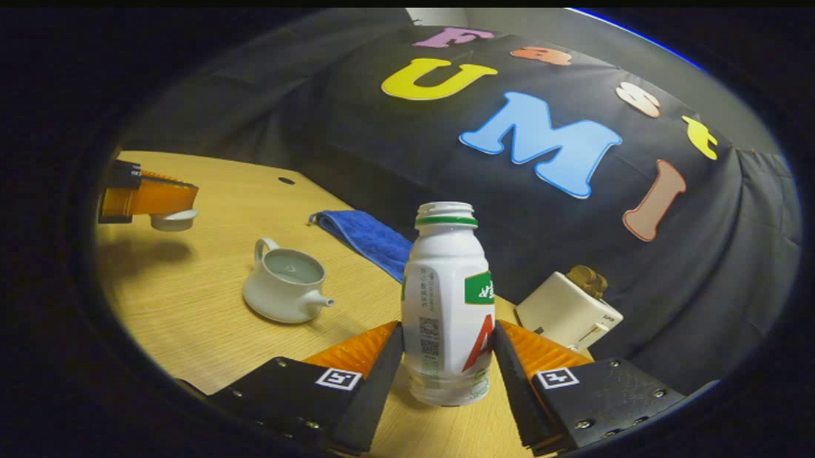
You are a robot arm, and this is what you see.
Input: Grasp planning: width of the bottle in inches? No need to be exact. Tell me briefly.
Output: It measures about 2 inches.
